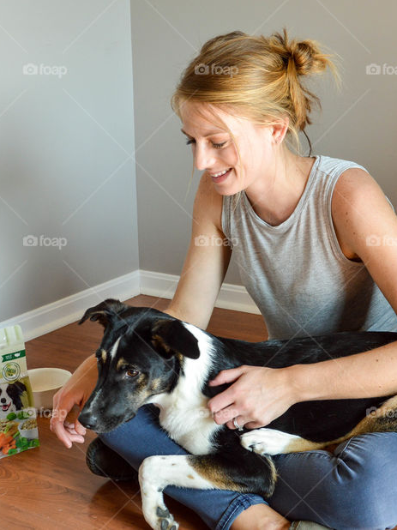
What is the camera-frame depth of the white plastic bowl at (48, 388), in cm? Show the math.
Opposite edges: (48, 367), (48, 417)
Physical size across the line of sight ~ 16.0 cm
Size in pixels = 417 - 367 = 50 px
Focal length ~ 730 px
Distance = focal length * physical size / size in pixels = 730 * 16.0 / 50 = 233.6 cm
